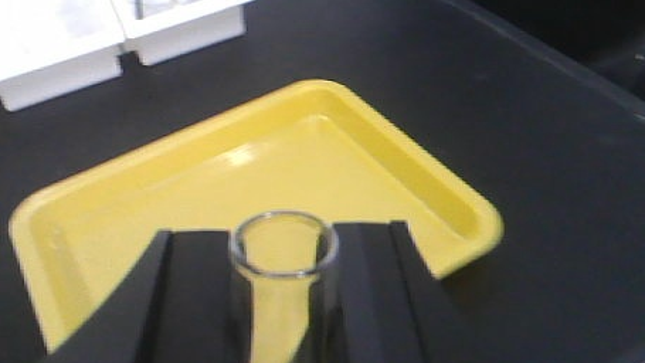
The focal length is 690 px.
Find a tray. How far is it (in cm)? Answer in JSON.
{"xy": [308, 148], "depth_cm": 66.4}
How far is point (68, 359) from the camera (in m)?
0.082
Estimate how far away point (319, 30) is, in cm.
84.4
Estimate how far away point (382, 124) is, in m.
0.629
